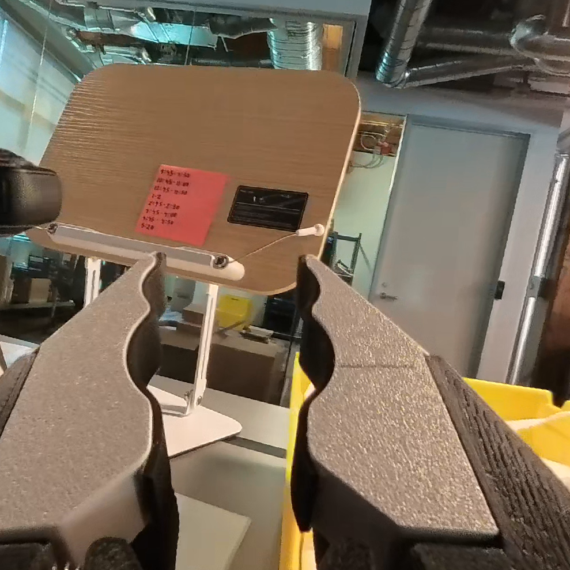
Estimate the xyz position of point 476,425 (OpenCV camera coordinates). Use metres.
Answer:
(0.032, 0.024, 0.082)

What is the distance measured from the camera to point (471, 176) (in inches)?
160.34

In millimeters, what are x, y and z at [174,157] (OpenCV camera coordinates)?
(-116, -132, 473)

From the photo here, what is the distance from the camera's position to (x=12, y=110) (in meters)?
4.466

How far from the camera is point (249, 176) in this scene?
0.449m

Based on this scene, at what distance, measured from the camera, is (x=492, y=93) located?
3.961 m

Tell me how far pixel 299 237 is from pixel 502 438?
34.6cm

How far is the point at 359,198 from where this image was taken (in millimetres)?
4219

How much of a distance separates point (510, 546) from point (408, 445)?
18 millimetres

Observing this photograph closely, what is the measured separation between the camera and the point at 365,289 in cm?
423.2

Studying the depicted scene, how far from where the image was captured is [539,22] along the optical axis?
2.887 meters

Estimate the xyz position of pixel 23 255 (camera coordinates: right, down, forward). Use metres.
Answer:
(-2.625, -0.300, 4.373)

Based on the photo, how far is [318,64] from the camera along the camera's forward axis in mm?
4376

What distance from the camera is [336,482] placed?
0.069 meters
